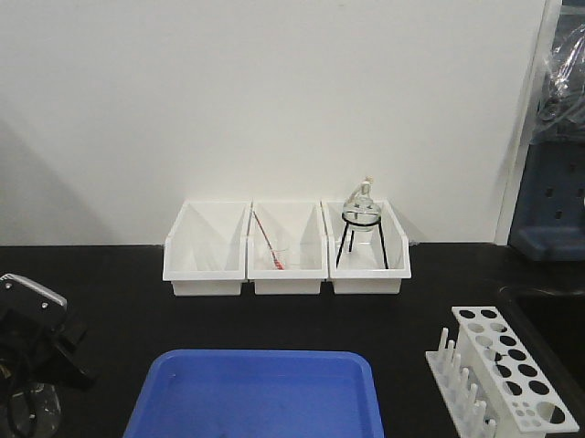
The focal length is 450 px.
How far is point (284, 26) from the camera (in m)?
0.886
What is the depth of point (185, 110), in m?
0.949
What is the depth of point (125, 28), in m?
0.888
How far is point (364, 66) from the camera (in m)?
0.920
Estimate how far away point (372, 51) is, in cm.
90.8
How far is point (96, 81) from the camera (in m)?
0.930
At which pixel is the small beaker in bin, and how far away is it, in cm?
(270, 263), 98.7 cm
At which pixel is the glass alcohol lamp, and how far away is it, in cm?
(361, 213), 93.7 cm
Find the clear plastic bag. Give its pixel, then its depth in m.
(559, 119), 0.873 m
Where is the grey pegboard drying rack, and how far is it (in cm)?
(548, 224), 103.8 cm
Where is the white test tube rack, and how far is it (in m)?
(487, 362), 0.603 m
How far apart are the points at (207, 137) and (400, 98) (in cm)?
42.0
